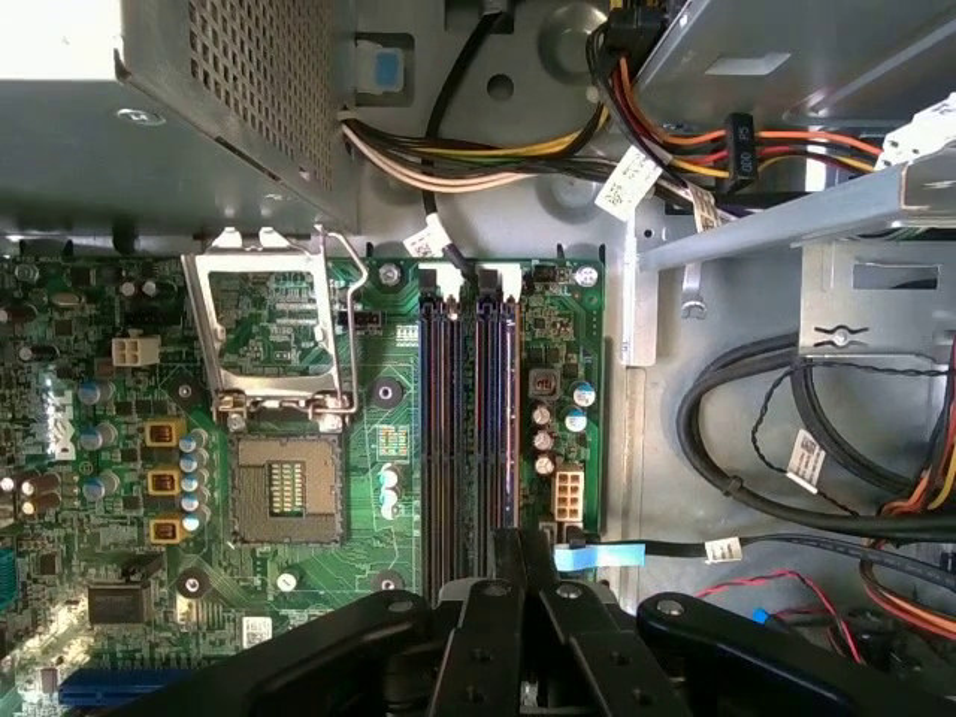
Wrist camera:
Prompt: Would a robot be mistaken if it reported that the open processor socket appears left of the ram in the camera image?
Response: no

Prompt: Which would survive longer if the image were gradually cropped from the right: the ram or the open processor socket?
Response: the open processor socket

